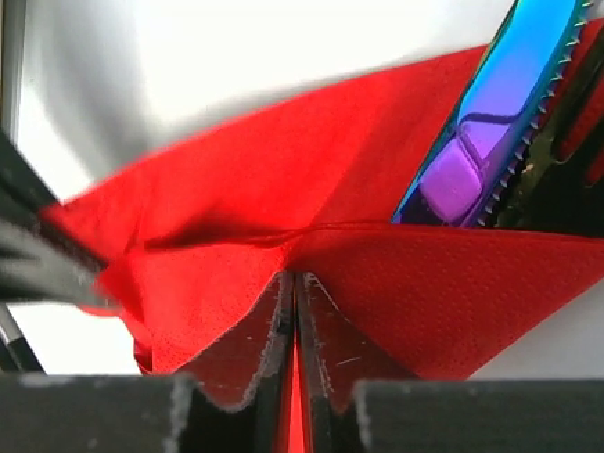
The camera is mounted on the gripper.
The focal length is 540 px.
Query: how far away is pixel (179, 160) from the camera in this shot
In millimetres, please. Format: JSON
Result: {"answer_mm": 183}
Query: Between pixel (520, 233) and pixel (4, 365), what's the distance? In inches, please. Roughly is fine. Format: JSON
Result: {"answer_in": 17}
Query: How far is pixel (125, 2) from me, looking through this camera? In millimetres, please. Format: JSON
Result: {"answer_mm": 180}
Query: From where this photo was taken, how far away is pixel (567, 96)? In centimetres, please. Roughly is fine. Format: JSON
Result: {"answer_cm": 9}
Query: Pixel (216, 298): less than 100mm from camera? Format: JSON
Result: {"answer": false}
